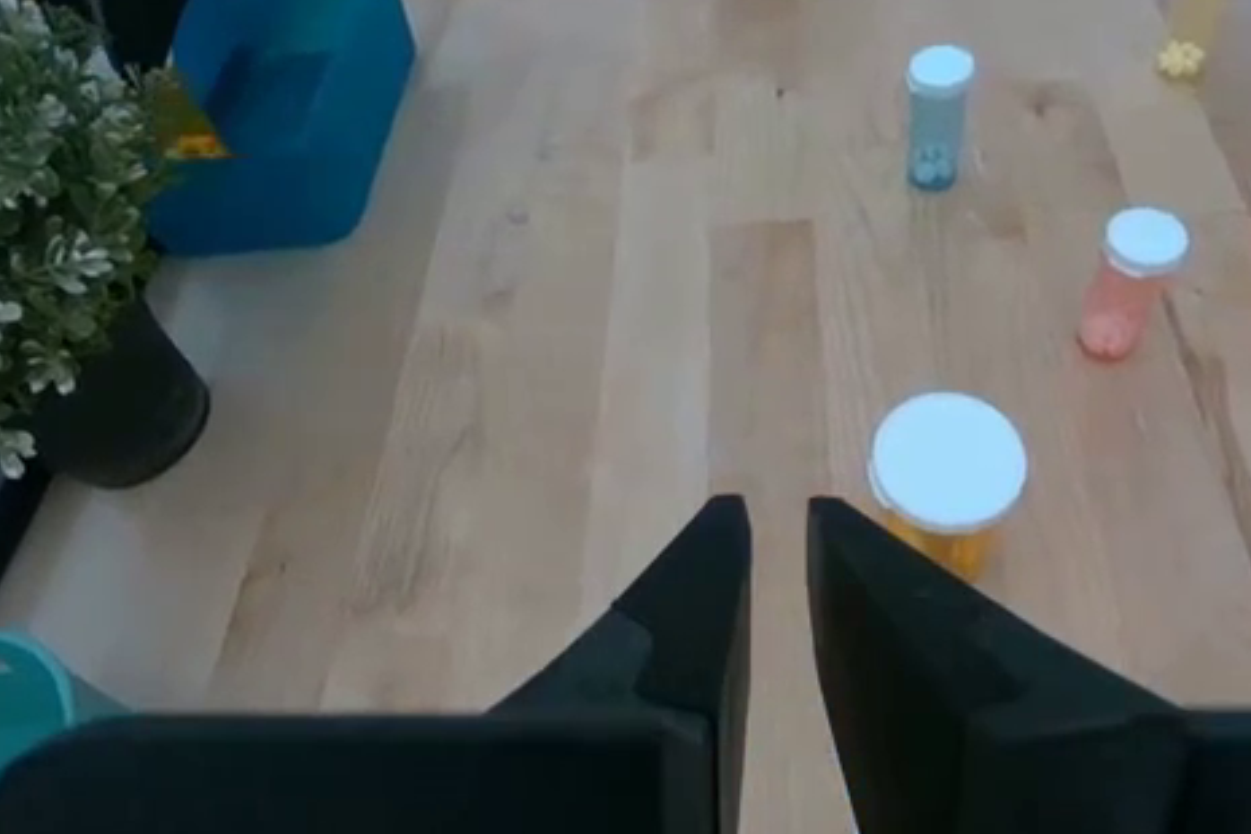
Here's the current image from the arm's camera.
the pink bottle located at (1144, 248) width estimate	0.9 in
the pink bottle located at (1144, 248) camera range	11.6 in
